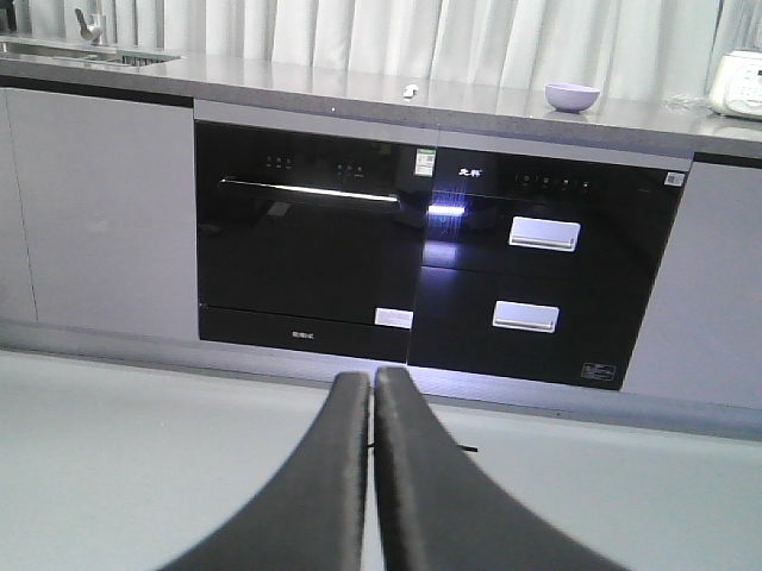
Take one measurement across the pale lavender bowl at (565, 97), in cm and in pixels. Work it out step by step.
Actual span ≈ 11.7 cm
Opposite edges: (546, 96), (596, 101)
Span in the image = √((596 − 546)² + (101 − 96)²) = 50 px
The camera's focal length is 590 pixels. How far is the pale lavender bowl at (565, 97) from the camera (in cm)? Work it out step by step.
Distance = focal length × actual span ÷ span in the image = 590 × 11.7 ÷ 50 = 138.1 cm
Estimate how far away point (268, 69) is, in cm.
175.3
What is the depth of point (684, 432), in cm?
166.2
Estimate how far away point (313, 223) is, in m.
1.497
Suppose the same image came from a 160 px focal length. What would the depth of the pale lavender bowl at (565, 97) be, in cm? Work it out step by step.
Distance = focal length × actual span ÷ span in the image = 160 × 11.7 ÷ 50 = 37.4 cm
